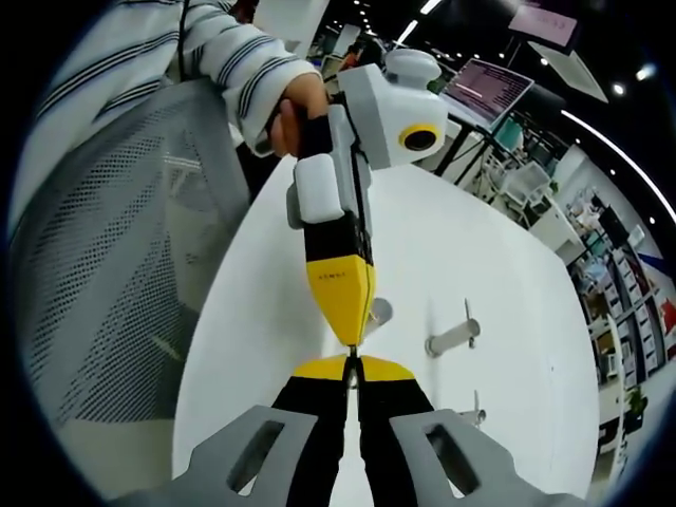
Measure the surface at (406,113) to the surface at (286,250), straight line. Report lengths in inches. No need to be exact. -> Approx. 7 in.
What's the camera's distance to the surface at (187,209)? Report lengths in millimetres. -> Approx. 183 mm.
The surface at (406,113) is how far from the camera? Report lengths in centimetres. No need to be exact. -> Approx. 11 cm.
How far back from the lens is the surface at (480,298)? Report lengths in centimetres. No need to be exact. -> Approx. 30 cm.
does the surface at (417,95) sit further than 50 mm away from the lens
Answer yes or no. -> Yes.
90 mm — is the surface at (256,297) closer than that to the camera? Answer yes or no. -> No.
